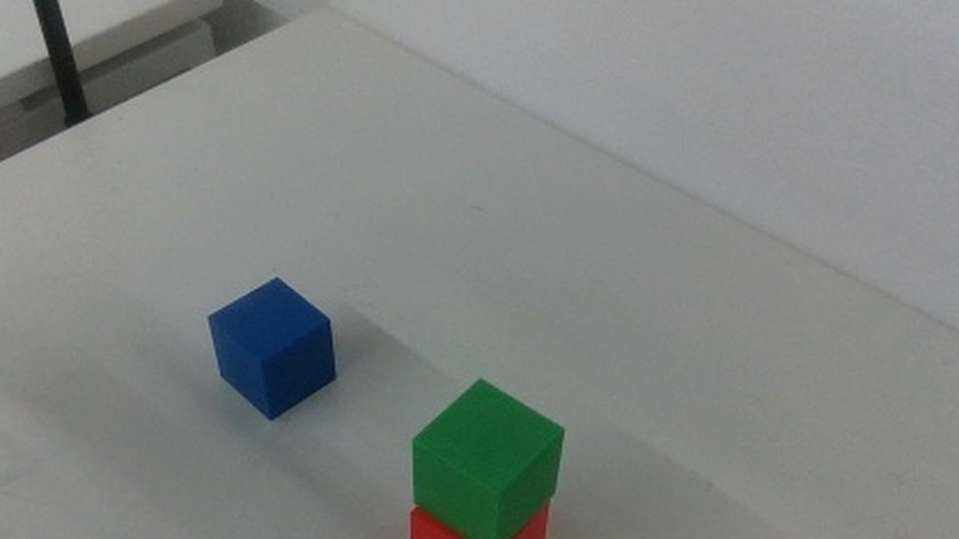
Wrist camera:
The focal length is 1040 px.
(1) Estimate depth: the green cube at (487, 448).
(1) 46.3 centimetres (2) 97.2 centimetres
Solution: 1
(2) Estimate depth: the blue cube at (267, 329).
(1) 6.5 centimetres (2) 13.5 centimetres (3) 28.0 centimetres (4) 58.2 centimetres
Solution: 4
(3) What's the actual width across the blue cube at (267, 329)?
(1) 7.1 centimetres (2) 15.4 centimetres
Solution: 1
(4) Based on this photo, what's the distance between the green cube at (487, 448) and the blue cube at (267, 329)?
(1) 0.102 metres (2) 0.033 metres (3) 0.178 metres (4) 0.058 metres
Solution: 3
